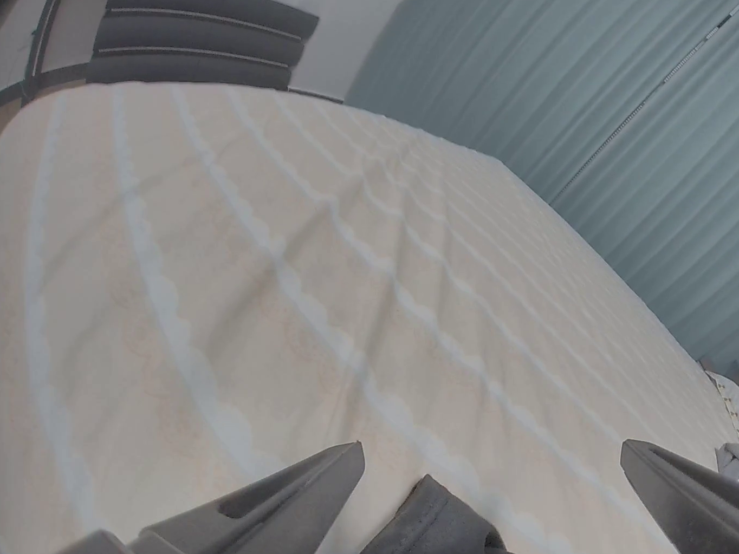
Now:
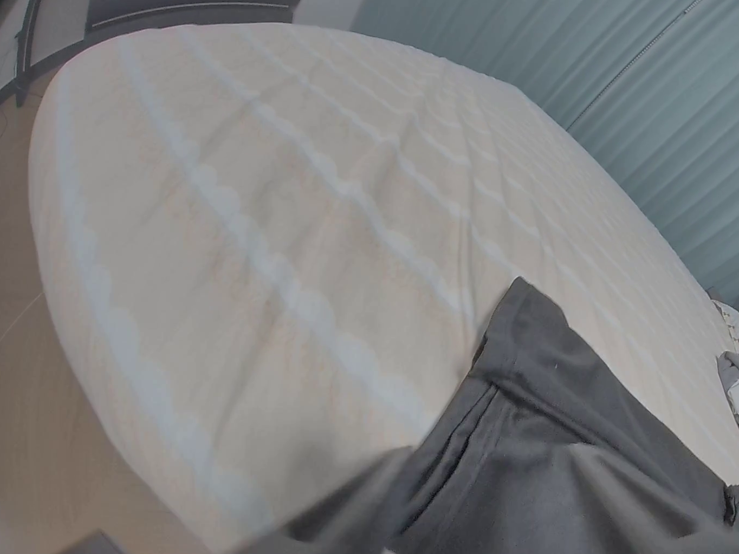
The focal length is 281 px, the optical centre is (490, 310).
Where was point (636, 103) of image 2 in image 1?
[621, 173]
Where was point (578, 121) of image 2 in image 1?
[564, 193]
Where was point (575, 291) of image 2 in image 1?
[529, 446]
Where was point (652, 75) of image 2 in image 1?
[636, 143]
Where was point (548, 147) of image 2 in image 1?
[524, 226]
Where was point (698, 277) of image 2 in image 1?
[690, 346]
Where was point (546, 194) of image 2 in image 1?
[509, 294]
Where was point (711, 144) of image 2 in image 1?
[697, 211]
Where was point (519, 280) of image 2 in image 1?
[425, 470]
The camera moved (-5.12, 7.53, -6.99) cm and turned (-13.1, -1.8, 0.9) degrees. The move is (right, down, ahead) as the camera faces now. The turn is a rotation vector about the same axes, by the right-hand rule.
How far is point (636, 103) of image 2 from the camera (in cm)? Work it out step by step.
Same point in image 1: (621, 173)
Lens distortion: too large to triangulate
Depth by eye ≈ 116.7 cm
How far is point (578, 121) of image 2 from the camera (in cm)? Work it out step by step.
Same point in image 1: (564, 193)
Lens distortion: too large to triangulate
Depth by eye ≈ 132.7 cm
